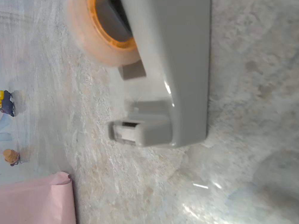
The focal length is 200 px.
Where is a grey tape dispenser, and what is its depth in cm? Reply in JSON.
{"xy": [169, 56], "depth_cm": 9.4}
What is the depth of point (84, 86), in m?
0.237
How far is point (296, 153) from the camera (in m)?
0.089
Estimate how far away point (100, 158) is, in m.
0.231
